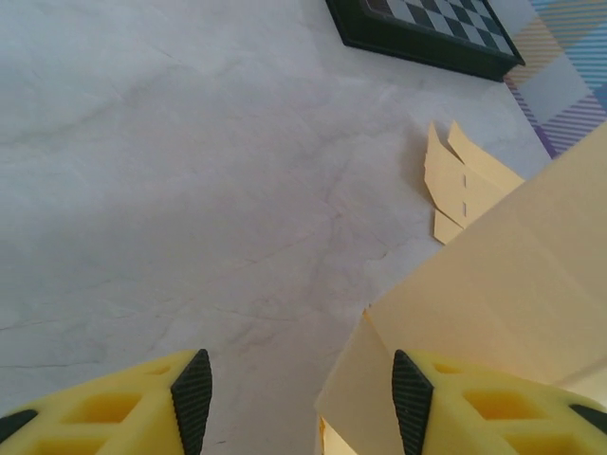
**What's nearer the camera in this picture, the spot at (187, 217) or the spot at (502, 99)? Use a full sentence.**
Comparing how far the spot at (187, 217) and the spot at (502, 99) are from the camera, the nearer is the spot at (187, 217).

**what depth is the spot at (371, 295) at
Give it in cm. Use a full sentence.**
The depth at the spot at (371, 295) is 31 centimetres.

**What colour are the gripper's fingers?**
Yellow with black tips

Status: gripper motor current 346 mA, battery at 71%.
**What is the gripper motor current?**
346 mA

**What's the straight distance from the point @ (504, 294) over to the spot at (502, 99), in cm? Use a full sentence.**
The Euclidean distance from the point @ (504, 294) to the spot at (502, 99) measures 63 centimetres.

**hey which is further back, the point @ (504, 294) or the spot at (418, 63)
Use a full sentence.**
Ranking the point @ (504, 294) and the spot at (418, 63) by depth, the farther comes out as the spot at (418, 63).

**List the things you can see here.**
Two gripper fingers, a large folded cream sheet, a smaller cream cut piece, a dark object with a checkered top, a patterned cloth-like area and a marbled surface.

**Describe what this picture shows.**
A gripper with yellow and black fingers is over a pale marbled surface, next to a folded piece of cream card or paper, with a smaller cut piece and a dark checkered object farther back.

